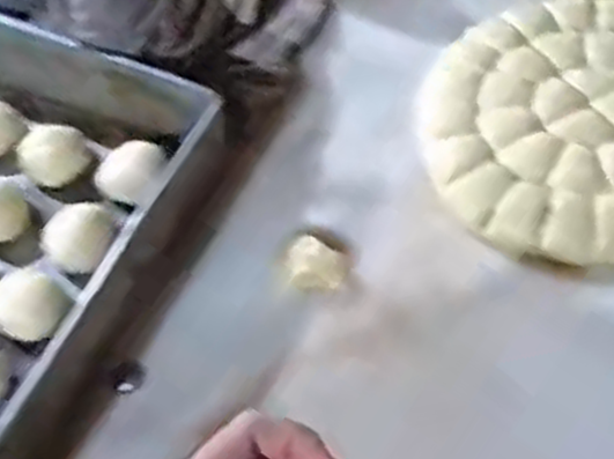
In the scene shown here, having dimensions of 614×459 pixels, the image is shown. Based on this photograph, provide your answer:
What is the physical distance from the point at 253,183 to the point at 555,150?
231 millimetres

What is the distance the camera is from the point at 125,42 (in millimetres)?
696

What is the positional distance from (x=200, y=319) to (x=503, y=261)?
0.22 metres

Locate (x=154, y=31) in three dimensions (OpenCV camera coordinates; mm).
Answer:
(-110, -144, 701)

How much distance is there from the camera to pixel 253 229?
2.290 ft

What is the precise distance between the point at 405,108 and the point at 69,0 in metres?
0.26

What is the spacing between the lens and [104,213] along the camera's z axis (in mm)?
692

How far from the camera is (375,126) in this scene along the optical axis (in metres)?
0.72

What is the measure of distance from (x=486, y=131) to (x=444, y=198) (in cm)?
6.9

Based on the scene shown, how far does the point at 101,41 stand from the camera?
695 mm

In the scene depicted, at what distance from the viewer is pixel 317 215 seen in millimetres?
698

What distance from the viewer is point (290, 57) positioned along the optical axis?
0.78 metres

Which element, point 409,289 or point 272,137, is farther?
point 272,137

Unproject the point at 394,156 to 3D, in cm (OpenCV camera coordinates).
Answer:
(6.8, -5.6, 71.1)

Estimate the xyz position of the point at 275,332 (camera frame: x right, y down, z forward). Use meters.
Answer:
(-0.021, 0.071, 0.638)

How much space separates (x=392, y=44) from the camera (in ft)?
2.58

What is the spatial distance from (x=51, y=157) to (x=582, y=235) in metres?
0.40

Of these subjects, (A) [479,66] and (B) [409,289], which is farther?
(A) [479,66]

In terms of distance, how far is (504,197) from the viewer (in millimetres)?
672

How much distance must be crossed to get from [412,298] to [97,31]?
29.6 cm
